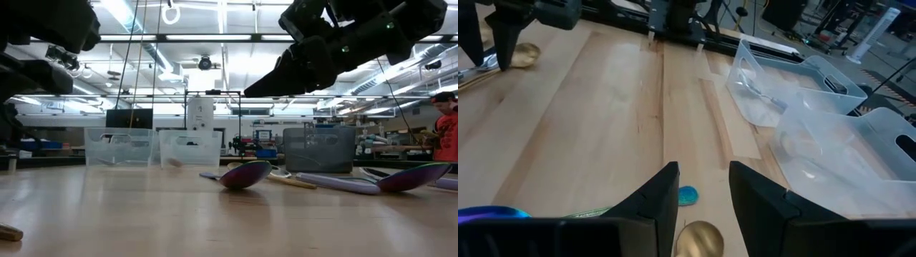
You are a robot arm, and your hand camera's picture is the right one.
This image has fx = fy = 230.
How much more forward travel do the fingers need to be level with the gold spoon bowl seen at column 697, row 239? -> The gold spoon bowl seen at column 697, row 239 lies ahead of the gripper tips, along the gripper axis, by 0.054 m.
